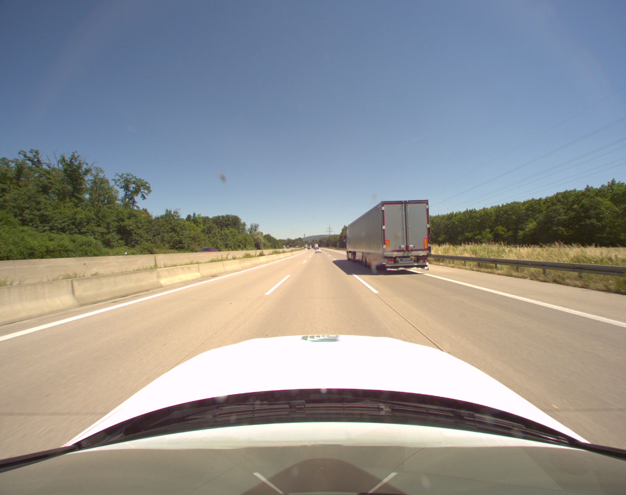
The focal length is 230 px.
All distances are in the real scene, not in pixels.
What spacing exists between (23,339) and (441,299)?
8900 mm

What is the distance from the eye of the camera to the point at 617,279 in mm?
7148

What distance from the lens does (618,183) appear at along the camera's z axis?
234ft

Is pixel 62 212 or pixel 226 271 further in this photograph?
pixel 62 212

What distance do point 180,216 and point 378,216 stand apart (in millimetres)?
56445

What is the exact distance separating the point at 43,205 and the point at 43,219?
177 centimetres

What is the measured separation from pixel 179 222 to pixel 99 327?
186 feet

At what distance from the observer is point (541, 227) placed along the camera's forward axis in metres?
78.3

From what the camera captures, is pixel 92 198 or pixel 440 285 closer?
pixel 440 285

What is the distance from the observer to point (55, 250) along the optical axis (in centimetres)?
2706

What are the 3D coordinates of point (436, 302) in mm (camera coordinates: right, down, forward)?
(3045, 1436, 6008)

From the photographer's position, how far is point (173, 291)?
896cm

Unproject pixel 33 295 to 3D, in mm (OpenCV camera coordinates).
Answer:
(-7089, 1228, 5856)

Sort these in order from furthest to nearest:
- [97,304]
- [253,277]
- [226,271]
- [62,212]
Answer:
[62,212] > [226,271] > [253,277] > [97,304]

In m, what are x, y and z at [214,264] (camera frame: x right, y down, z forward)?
(-6.98, 1.25, 15.83)

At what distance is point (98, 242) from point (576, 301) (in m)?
44.9

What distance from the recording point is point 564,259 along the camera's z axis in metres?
9.76

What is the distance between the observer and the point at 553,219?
7577 cm

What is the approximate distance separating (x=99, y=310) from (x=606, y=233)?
102 meters

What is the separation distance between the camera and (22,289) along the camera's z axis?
18.5 ft

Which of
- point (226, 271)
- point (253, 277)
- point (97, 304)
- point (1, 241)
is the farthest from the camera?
point (1, 241)

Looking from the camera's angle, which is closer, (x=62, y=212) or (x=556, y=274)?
(x=556, y=274)

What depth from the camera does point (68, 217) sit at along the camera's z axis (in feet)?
111
